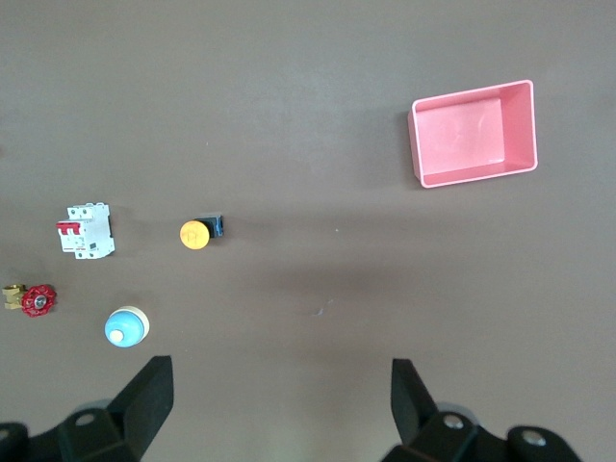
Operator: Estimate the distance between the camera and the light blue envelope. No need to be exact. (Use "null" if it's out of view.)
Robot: null
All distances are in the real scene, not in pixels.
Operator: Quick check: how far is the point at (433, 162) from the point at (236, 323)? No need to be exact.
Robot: From the point at (433, 162) to the point at (236, 323) it is 16 inches.
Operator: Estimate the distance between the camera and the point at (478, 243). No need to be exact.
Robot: The point at (478, 243) has a depth from the camera of 22 inches.
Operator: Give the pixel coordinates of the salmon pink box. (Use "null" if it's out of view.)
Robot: (474, 133)
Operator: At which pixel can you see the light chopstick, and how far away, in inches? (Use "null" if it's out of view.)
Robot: null
